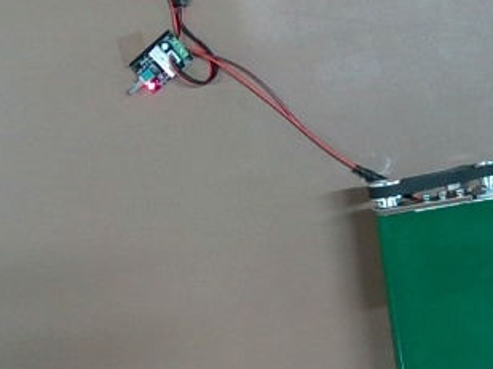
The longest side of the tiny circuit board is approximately 6 centimetres.
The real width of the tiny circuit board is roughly 3 centimetres.
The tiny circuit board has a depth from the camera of 56 centimetres.
